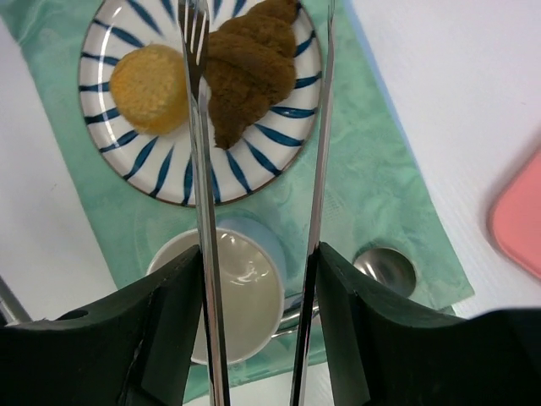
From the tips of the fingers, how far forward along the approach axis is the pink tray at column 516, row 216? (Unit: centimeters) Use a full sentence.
Counting only the direction the gripper points, the pink tray at column 516, row 216 is ahead of the jaw tips by 8.1 centimeters.
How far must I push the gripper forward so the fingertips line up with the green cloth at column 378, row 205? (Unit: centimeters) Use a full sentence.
Counting only the direction the gripper points, the green cloth at column 378, row 205 is ahead of the jaw tips by 9.1 centimeters.
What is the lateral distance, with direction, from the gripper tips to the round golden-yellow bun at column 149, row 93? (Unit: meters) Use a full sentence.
The lateral move that lines the hand up with the round golden-yellow bun at column 149, row 93 is 0.084 meters to the left.
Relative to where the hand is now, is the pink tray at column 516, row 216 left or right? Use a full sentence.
The side of the gripper that the pink tray at column 516, row 216 is on is the right.
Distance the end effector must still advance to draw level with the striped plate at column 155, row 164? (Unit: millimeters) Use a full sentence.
Along the tool axis, the striped plate at column 155, row 164 sits beyond the tool tip by 129 millimeters.
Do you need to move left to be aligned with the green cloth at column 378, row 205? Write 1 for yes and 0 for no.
0
